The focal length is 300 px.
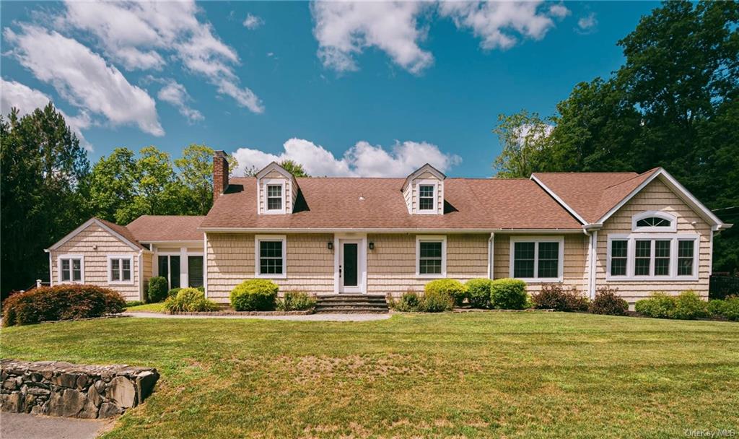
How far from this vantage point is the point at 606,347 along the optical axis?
7168 millimetres

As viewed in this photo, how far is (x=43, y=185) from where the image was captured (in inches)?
922

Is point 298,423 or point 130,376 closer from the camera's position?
point 298,423

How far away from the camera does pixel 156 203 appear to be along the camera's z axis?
104 feet

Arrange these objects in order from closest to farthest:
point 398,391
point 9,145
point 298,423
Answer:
point 298,423
point 398,391
point 9,145

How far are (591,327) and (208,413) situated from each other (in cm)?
1018

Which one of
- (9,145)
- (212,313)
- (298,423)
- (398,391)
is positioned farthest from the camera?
(9,145)

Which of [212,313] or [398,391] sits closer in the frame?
[398,391]

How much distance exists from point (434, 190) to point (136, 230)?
699 inches

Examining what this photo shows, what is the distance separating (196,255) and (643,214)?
22.3m

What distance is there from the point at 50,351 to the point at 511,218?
52.5ft

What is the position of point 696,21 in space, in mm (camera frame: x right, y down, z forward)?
(23406, -14199, 21484)

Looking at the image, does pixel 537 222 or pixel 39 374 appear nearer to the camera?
pixel 39 374

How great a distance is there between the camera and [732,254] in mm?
17312

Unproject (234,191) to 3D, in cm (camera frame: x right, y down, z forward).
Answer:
(-722, -148, 1599)

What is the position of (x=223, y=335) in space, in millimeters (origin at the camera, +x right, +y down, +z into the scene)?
(-3954, 3134, 8109)

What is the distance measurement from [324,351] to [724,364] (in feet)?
27.2

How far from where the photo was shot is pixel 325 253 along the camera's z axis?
13484mm

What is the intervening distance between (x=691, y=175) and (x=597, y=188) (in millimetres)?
11282

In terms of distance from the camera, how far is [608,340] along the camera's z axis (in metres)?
7.75

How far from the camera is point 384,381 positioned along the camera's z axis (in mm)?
5441

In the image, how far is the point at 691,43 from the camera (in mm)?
21594

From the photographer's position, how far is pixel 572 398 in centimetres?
483
